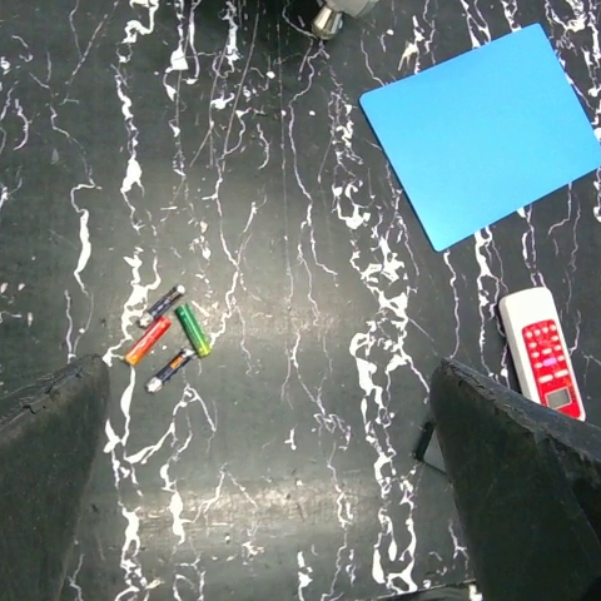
Robot, is the batteries located at (192,329) under 40 cm from your finger tips?
[A] Yes [B] No
Answer:
A
